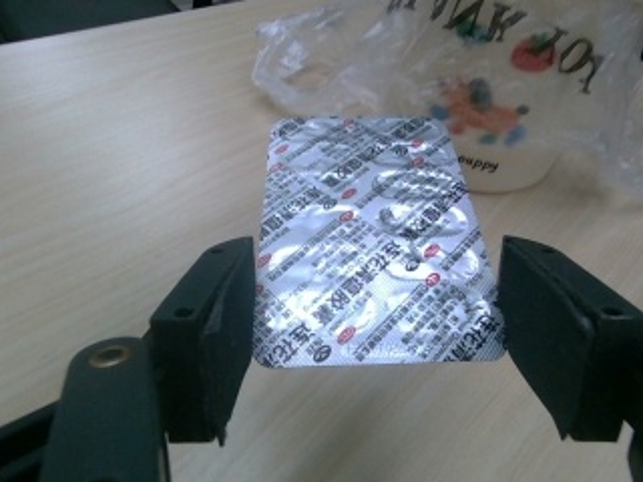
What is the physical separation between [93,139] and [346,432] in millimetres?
239

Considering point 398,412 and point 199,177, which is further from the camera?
point 199,177

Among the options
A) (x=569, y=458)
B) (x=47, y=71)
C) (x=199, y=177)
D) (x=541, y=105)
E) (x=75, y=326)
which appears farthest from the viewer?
(x=47, y=71)

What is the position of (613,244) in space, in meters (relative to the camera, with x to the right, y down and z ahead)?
(0.177, 0.002, 0.257)

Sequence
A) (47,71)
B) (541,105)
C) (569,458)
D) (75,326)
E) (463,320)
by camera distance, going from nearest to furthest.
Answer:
1. (463,320)
2. (569,458)
3. (75,326)
4. (541,105)
5. (47,71)

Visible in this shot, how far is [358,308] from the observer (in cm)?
9.5

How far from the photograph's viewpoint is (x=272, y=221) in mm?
112

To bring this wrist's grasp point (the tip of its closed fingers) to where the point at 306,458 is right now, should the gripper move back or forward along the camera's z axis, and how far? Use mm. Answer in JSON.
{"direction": "forward", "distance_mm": 48}

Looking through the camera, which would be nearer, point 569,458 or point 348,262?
point 348,262

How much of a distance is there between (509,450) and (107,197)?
235 mm

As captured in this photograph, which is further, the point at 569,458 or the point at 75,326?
the point at 75,326

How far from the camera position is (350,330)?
0.302 feet

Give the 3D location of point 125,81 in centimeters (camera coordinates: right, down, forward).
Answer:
(-15.0, -12.2, 33.8)

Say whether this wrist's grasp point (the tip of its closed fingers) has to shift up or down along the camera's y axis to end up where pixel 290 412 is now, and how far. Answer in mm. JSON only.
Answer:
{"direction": "down", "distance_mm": 60}

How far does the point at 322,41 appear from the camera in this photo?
1.073 ft

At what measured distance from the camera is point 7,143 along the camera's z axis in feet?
0.895

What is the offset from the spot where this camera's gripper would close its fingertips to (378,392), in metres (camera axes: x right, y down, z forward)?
(0.011, 0.056, 0.068)

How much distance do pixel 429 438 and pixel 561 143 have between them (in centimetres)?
17.5

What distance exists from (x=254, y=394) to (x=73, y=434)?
0.131 meters

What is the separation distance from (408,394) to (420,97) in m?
0.155

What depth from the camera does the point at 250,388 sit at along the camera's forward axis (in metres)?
0.178

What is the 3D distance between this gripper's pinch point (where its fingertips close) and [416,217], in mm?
18

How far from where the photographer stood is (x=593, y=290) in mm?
73

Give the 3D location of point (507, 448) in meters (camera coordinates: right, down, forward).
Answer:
(0.073, 0.082, 0.169)

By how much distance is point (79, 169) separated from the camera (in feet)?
0.860

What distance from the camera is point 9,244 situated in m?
0.219

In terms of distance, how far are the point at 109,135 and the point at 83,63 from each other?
11.0 cm
